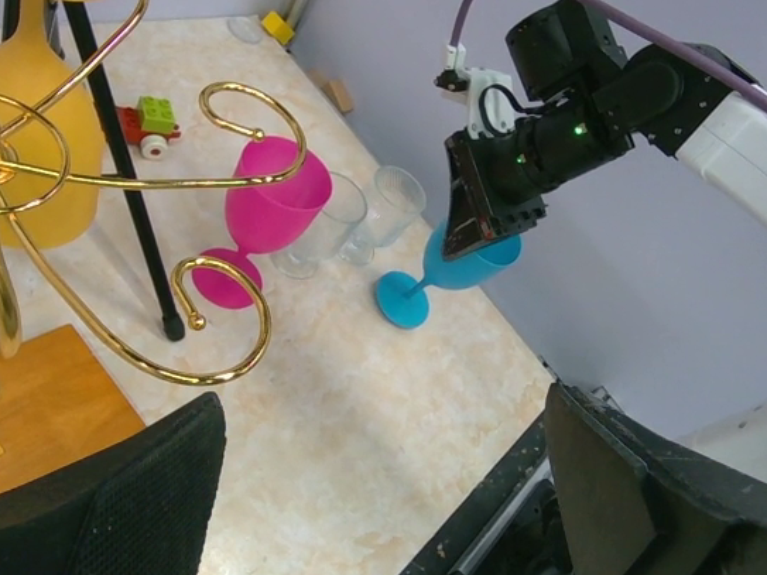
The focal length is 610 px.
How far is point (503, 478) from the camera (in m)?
0.70
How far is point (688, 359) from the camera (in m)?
0.79
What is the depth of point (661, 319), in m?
0.79
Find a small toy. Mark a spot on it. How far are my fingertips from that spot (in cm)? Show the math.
Where the fingertips would meet: pixel (392, 401), depth ≈ 14.9 cm
Small toy: pixel (147, 120), depth ≈ 63.6 cm
Forward = object depth - fingertip depth = 63.6 - 14.9 = 48.7 cm
Right of the fingertips ≈ -25.7 cm
Down from the fingertips ≈ -23.0 cm
Total distance = √(forward² + right² + down²) = √(48.7² + (-25.7)² + (-23.0)²) = 59.7 cm
